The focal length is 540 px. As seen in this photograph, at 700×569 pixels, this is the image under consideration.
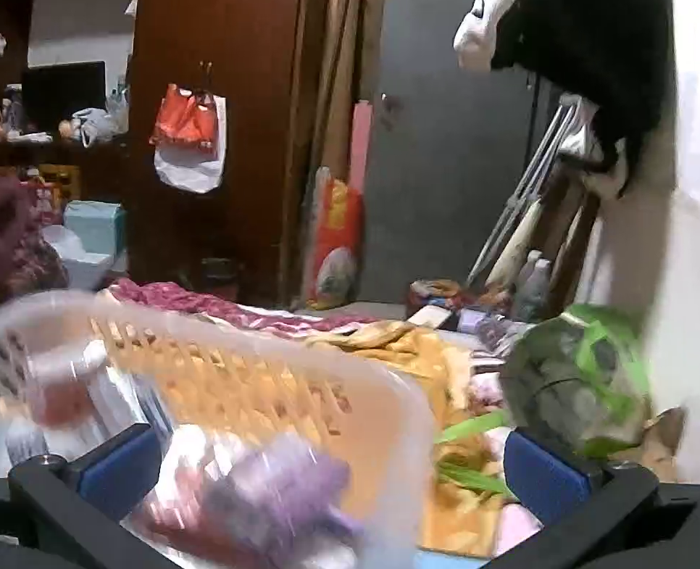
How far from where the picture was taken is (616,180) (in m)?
1.142

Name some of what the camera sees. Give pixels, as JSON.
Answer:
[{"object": "green bag", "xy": [579, 375]}]

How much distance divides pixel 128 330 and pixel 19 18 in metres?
3.310

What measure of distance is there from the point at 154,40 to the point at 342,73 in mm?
901

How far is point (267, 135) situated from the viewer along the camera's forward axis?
88.03 inches

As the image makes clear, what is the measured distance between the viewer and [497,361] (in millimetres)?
979

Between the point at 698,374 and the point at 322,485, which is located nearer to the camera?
the point at 322,485

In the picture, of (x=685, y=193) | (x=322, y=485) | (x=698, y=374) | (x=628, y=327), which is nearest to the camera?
(x=322, y=485)

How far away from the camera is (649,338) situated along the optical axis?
3.235 ft

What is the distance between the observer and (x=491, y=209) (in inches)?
100.44

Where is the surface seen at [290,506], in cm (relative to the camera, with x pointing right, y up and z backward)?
(-2.5, -9.3, -21.2)

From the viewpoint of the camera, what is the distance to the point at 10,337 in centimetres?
30.9

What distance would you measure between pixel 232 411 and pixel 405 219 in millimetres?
2312

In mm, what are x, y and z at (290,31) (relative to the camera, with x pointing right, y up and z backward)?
(-245, 1062, -2084)

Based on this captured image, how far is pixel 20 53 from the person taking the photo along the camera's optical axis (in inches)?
103.61

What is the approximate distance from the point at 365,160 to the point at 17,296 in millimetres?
1919

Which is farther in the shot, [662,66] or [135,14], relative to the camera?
[135,14]

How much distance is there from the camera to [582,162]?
1.171m
